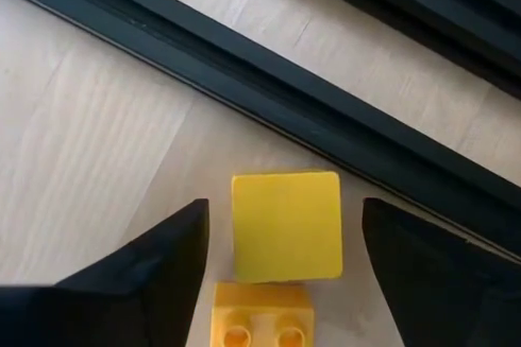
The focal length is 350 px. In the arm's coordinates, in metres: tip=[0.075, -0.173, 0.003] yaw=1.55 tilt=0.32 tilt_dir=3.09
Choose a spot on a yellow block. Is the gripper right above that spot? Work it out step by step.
Yellow block: at (287, 203)
Going straight down, the gripper lands at: (295, 215)
Error right in the image ≈ -0.004 m
Error up in the image ≈ 0.007 m
Image right, in the arm's axes = (cos(yaw), sin(yaw)) = (cos(1.55), sin(1.55)) = (0.021, 1.000)
Image up, in the arm's axes = (-sin(yaw), cos(yaw)) = (-1.000, 0.021)
Move = error right × image right + error up × image up = -0.004 × (0.021, 1.000) + 0.007 × (-1.000, 0.021) = (-0.007, -0.004) m
Target = tip + move = (0.075, -0.173) + (-0.007, -0.004) = (0.068, -0.177) m
Distance to move = √((-0.007)² + (-0.004)²) = 0.008 m
Lined up (within 0.02 m)? 0.008 < 0.02, so yes
